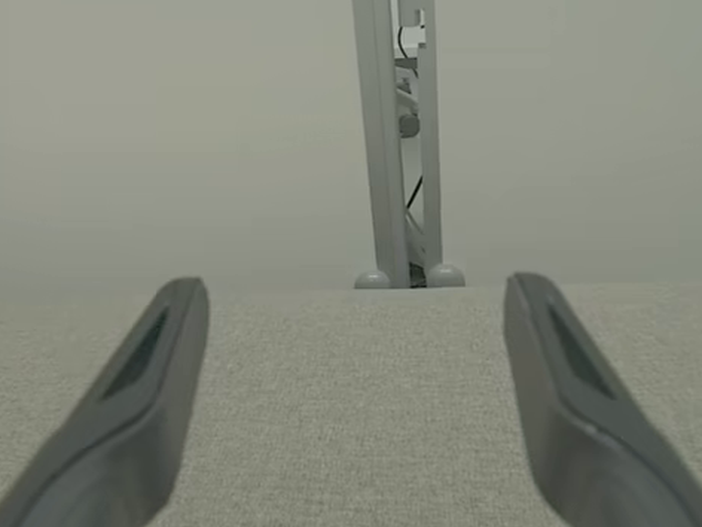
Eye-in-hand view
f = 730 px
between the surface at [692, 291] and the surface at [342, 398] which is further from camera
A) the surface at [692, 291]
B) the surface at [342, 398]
A)
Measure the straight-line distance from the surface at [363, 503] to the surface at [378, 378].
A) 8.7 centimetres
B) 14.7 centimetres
A)
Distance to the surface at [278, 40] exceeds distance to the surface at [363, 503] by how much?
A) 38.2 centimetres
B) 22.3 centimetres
A)
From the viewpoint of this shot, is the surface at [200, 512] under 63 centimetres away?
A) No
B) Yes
B)
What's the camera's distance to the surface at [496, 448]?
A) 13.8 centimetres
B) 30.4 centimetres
B)
